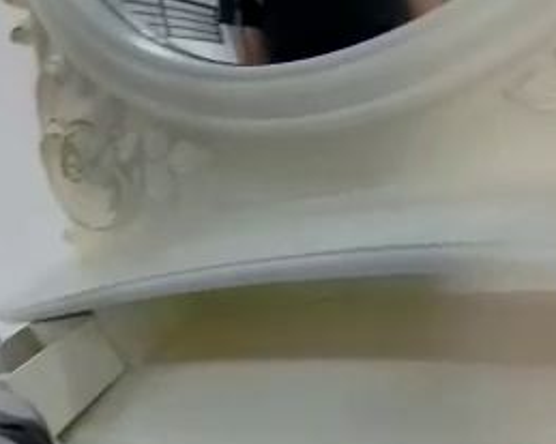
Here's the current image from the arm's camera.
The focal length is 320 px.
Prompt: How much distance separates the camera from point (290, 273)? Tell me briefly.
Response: 152 mm or so.

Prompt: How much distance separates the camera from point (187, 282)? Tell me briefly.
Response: 178 mm or so.

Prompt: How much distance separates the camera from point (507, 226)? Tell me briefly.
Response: 120 mm or so.

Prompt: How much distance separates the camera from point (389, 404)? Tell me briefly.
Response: 151 mm or so.

